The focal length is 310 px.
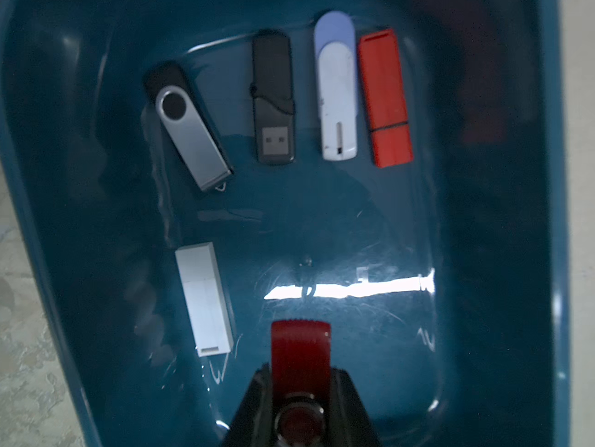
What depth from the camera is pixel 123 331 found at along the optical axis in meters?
0.129

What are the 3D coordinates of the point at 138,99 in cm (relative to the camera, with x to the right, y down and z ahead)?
(-7.4, -5.4, 14.4)

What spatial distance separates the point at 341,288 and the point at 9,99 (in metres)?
0.146

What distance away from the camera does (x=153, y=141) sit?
0.151 meters

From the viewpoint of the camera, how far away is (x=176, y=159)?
0.154 metres

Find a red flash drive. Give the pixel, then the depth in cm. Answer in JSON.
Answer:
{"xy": [300, 348], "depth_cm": 8.1}

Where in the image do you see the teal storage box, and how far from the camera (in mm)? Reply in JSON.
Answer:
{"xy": [501, 229], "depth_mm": 109}

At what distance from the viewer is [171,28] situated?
12.9 centimetres

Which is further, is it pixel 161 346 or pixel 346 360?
pixel 346 360

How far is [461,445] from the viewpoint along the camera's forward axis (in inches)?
6.18

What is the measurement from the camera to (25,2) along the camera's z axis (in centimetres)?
8.7

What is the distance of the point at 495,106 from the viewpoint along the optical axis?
9.9 centimetres

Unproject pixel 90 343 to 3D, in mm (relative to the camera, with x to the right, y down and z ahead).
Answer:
(-74, 40, 114)

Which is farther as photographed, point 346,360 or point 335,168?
point 346,360

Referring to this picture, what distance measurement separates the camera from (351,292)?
0.537 ft

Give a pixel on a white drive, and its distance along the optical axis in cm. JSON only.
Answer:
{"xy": [206, 298], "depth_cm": 16.1}

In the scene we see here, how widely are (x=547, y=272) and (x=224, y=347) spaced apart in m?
0.144

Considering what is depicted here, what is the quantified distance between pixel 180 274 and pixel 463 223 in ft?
0.459

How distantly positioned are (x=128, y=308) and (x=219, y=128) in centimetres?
8.5

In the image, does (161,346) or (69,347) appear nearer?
(69,347)
